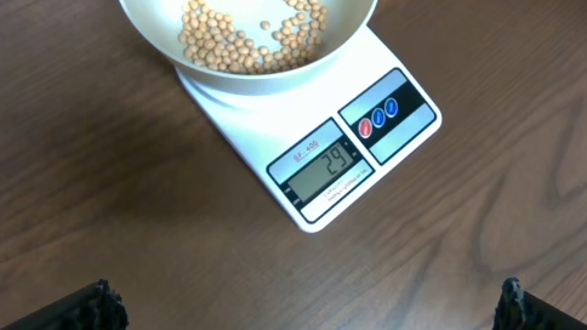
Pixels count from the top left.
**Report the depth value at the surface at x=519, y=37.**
Estimated at 364 mm.

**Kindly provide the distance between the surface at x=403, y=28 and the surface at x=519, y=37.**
About 114 mm.

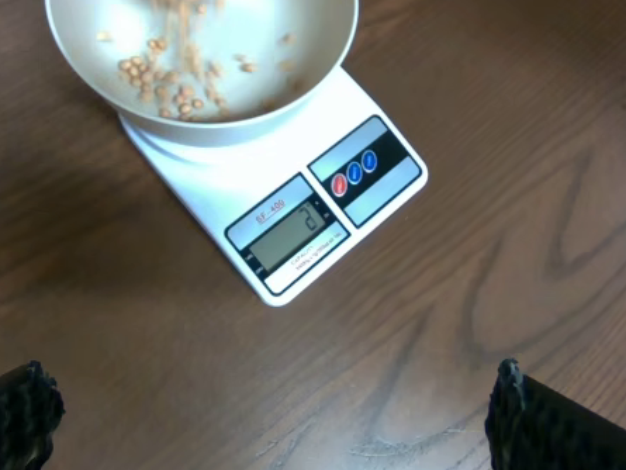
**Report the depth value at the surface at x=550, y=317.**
Estimated at 338 mm.

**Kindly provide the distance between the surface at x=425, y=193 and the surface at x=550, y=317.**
About 125 mm.

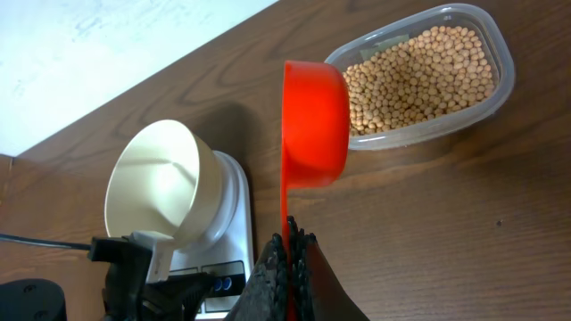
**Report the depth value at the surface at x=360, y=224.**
Estimated at 311 mm.

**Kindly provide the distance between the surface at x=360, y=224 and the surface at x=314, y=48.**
About 255 mm.

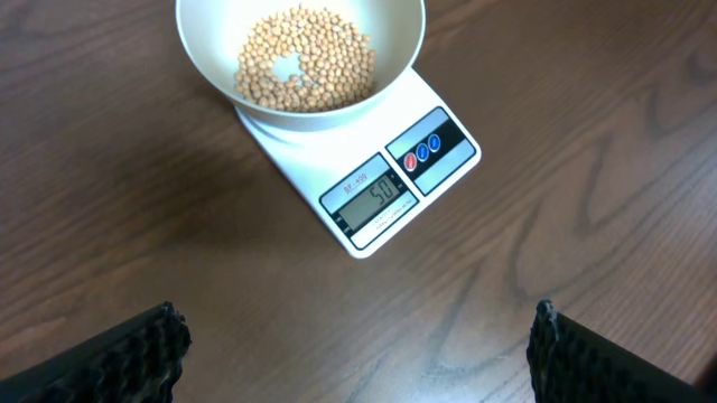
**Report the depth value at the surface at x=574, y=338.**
Estimated at 81 mm.

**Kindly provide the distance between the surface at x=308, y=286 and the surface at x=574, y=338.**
About 232 mm.

